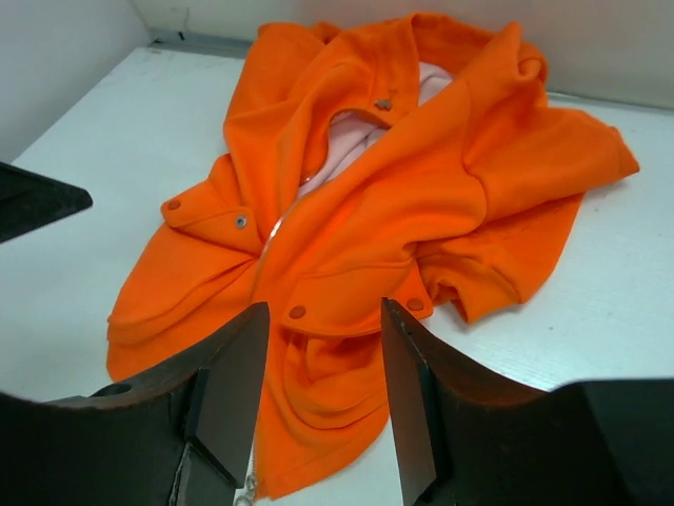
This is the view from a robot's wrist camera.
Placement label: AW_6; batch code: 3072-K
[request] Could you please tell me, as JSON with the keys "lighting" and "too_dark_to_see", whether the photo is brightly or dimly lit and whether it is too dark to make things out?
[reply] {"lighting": "bright", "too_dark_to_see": false}
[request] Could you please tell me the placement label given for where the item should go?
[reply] It is AW_6.
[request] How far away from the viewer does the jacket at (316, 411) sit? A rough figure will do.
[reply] 34cm from the camera.
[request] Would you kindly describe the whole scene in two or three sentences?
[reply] A crumpled bright orange garment with snap-like buttons and a zip lies on a plain white surface, with a pale wall behind it. Two black gripper fingers reach in from the bottom of the view, and another dark pointed object pokes in from the left edge.
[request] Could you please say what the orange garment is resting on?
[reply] The orange garment is resting on a flat white surface.
